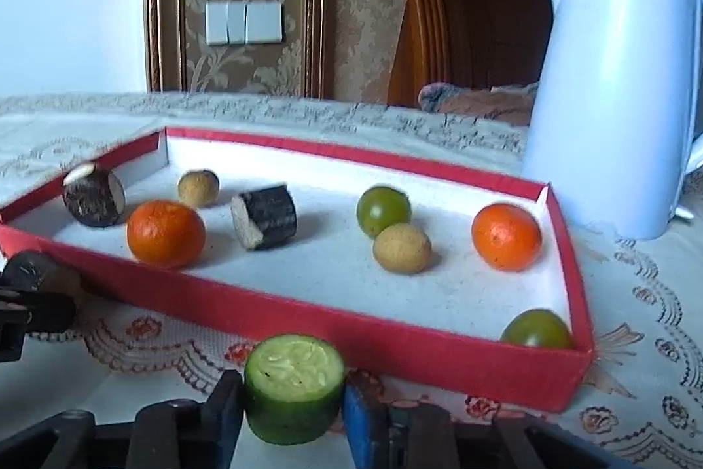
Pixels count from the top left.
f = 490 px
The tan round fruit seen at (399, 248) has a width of 32mm.
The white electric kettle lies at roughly 308mm from the camera.
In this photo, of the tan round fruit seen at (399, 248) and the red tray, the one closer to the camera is the red tray.
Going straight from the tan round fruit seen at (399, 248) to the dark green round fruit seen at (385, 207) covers 38mm.
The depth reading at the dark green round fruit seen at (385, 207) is 282mm.
